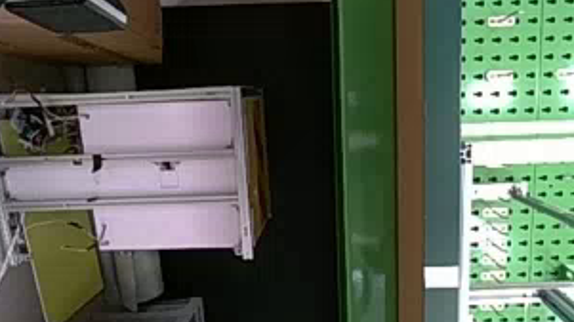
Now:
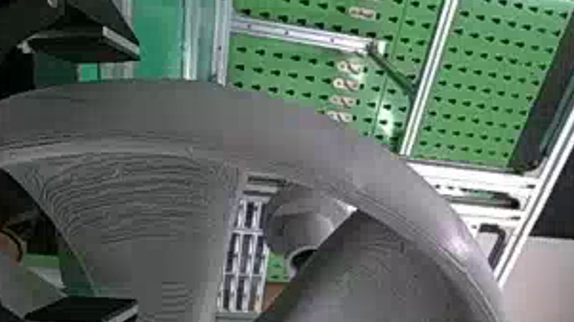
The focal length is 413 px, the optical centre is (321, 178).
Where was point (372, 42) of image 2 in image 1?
[514, 186]
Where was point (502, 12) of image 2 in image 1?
out of view
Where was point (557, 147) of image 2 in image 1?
out of view
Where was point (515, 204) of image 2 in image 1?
out of view
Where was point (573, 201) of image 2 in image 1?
out of view
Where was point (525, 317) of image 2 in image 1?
out of view
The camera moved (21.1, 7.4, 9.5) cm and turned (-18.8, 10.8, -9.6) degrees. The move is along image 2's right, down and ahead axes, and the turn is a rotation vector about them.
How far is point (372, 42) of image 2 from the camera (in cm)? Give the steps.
Same point in image 1: (514, 186)
Lens distortion: small
Corrected for the turn = (514, 186) rotated by (18.8, -10.8, 9.6) degrees = (438, 76)
Disparity in x = 438 - 372 = 66 px
Pixels from centre = 438 - 321 = 117 px
Depth = (focal length × move right - pixels from centre × move ahead) / disparity = (413 × 21.1 - 117 × 9.5) / 66 = (8714.3 - 1111.5) / 66 = 7602.8 / 66 = 115.2 cm
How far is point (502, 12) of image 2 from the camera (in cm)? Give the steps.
Same point in image 1: out of view, so can't triangulate
Estimated depth ≈ 117.0 cm
